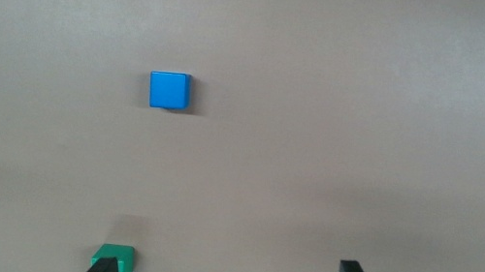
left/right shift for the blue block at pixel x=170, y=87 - left: 4.3 inches
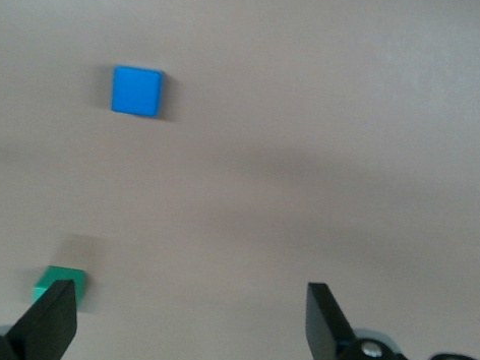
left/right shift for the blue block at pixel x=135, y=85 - left: 3.2 inches
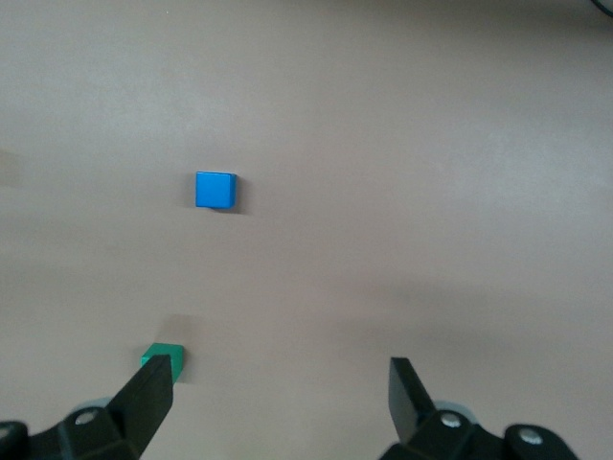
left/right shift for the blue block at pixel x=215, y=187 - left: 4.6 inches
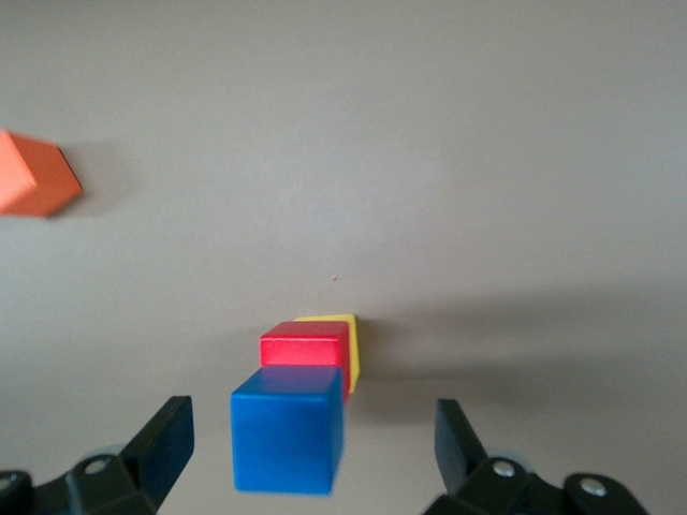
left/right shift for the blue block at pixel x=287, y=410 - left: 0.7 inches
